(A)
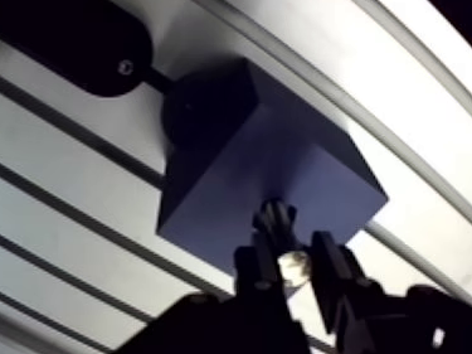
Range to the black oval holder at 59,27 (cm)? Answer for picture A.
21.7

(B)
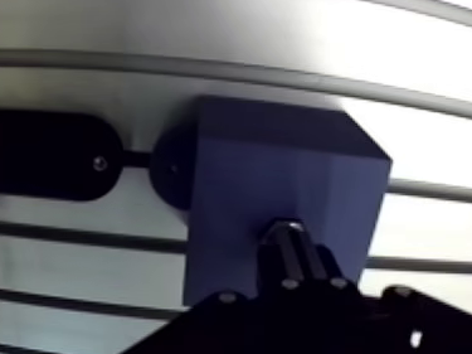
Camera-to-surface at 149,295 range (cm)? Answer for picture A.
31.8

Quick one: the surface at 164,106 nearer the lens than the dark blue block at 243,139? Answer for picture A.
Nope

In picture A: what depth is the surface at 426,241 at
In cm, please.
30.7

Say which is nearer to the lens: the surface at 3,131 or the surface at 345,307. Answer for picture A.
surface at 345,307

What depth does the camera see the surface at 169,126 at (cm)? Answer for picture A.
24.8

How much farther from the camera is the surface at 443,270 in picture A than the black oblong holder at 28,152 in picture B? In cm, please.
9.2

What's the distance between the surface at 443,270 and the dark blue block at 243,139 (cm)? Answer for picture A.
21.3

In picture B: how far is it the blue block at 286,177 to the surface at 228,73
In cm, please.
8.1

